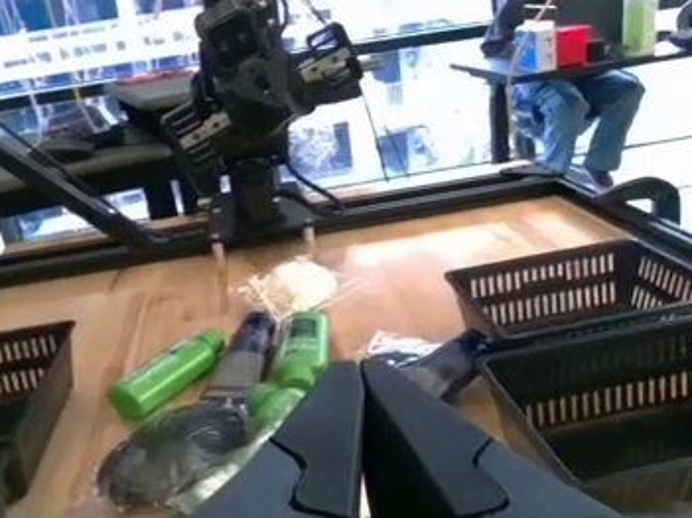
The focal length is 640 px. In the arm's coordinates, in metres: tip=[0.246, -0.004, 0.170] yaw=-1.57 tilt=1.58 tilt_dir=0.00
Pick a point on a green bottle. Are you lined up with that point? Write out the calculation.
Green bottle: pixel (142, 390)
Going straight down, the gripper lands: below the image
Error right in the image ~ -0.149 m
Error up in the image ~ 0.292 m
Image right, in the arm's axes = (cos(yaw), sin(yaw)) = (cos(-1.57), sin(-1.57)) = (0.001, -1.000)
Image up, in the arm's axes = (-sin(yaw), cos(yaw)) = (1.000, 0.001)
Move = error right * image right + error up * image up = -0.149 * (0.001, -1.000) + 0.292 * (1.000, 0.001) = (0.292, 0.149) m
New position = tip + move = (0.246, -0.004) + (0.292, 0.149) = (0.538, 0.145) m
Distance to move = sqrt(0.292**2 + 0.149**2) = 0.328 m
Lined up (within 0.02 m)? 0.328 >= 0.02, so no
